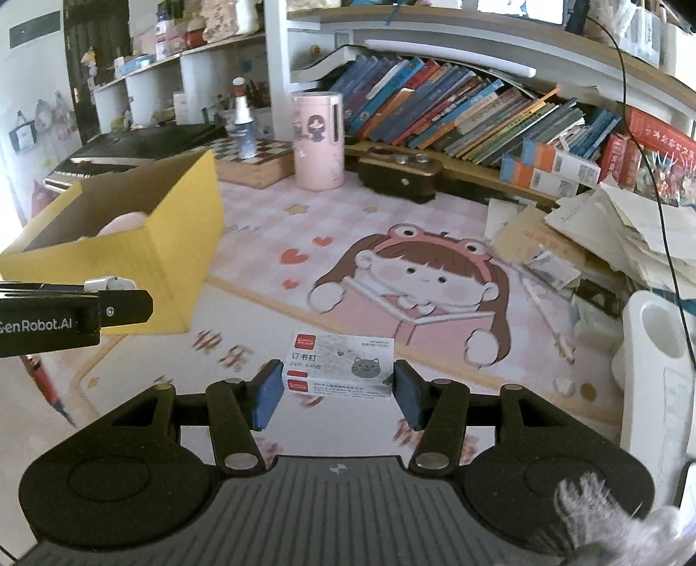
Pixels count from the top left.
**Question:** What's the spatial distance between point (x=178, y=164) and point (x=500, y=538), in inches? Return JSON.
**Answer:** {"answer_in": 18.3}

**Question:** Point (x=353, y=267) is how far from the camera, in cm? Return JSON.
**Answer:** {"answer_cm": 36.9}

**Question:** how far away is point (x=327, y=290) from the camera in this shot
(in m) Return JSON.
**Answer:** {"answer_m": 0.339}

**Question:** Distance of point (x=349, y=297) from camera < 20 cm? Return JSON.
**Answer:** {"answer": false}

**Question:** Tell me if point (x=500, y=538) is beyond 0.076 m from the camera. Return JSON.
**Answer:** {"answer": false}

